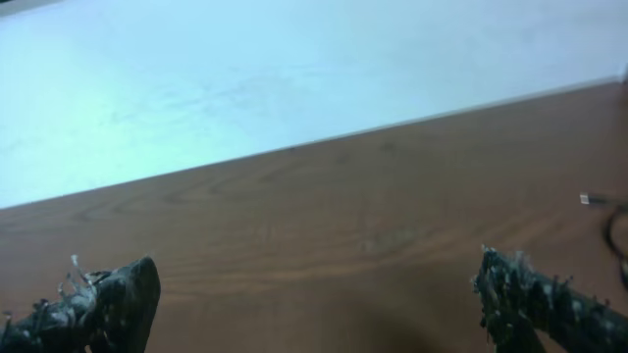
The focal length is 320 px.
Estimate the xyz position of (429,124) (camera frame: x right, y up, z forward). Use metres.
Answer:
(0.230, 0.100, 0.620)

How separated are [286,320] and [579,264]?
0.998 feet

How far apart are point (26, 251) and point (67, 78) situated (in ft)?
1.054

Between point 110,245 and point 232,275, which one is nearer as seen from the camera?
point 232,275

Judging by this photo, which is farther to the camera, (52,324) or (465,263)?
(465,263)

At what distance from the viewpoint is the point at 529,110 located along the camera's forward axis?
58.2 centimetres

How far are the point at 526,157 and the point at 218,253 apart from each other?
47.4 centimetres

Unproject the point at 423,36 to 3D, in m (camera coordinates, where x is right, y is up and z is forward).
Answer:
(0.199, 0.246, 0.563)

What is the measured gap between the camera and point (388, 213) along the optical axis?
1.443 feet

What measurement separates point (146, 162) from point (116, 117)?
0.348 ft

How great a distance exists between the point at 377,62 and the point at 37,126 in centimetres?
67.9

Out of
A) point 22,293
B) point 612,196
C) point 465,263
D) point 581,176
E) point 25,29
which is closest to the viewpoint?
point 465,263

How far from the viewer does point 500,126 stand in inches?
22.05

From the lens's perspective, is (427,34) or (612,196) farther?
(427,34)

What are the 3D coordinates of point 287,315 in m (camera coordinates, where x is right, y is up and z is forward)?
(-0.026, -0.152, 0.344)

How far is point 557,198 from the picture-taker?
394 mm

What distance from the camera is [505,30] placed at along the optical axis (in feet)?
1.849

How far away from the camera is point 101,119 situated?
62.1 centimetres

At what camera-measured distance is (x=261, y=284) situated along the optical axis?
0.386 m

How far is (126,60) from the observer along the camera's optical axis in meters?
0.565

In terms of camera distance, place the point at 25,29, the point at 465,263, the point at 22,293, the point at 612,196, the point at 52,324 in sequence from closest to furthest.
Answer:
the point at 52,324, the point at 465,263, the point at 612,196, the point at 22,293, the point at 25,29

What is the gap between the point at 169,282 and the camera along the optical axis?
1.385 ft

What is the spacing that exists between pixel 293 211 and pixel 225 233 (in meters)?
0.109
